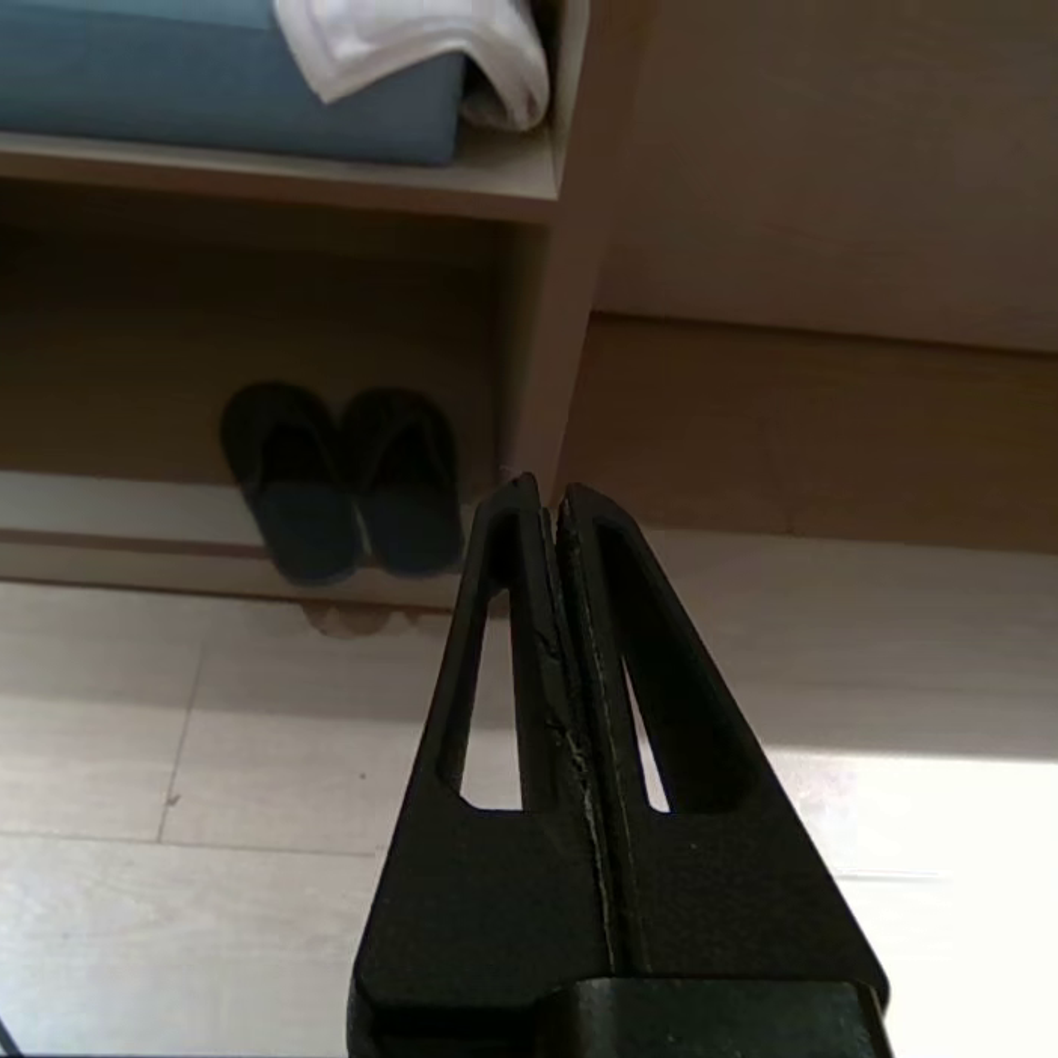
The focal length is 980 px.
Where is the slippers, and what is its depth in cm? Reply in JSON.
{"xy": [345, 483], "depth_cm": 92.4}
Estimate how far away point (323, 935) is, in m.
0.73
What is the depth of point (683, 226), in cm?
123.3
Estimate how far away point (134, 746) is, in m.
0.82
